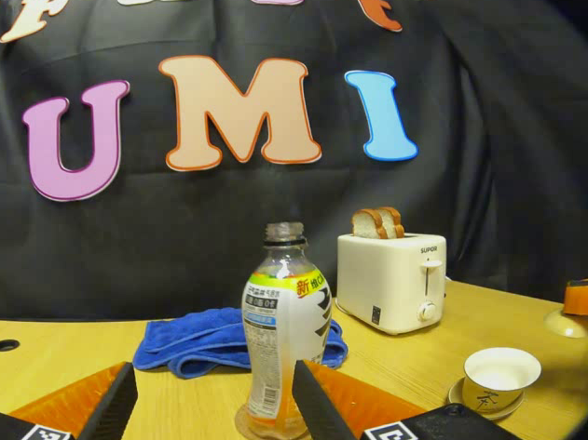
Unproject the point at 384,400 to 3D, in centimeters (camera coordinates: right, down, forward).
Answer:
(4.3, 8.0, 9.6)

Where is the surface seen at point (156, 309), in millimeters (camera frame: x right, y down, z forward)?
(-273, 208, 530)

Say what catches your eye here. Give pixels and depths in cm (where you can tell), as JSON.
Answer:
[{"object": "white teacup", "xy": [499, 376]}, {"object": "capless water bottle", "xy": [284, 329]}, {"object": "round coaster", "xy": [245, 430], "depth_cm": 18.3}, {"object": "white toaster", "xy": [390, 280], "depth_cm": 39.7}, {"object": "folded blue towel", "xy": [215, 343], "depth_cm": 29.9}, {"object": "pale teacup lid", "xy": [567, 325]}]

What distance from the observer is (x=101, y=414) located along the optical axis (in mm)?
66

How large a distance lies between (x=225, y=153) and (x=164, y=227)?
208mm

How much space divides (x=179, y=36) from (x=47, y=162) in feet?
1.481

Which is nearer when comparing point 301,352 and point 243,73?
point 301,352

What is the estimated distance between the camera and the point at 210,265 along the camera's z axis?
0.571m

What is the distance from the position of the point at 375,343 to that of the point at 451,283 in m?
0.382

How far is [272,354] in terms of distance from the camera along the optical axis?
167 millimetres

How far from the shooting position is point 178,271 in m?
0.547

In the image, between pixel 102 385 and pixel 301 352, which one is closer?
pixel 102 385

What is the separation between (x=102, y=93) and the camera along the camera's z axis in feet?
1.589

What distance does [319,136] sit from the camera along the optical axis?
65.7 centimetres

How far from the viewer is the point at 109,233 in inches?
19.48

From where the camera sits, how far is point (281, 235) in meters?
0.185

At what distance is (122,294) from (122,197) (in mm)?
224
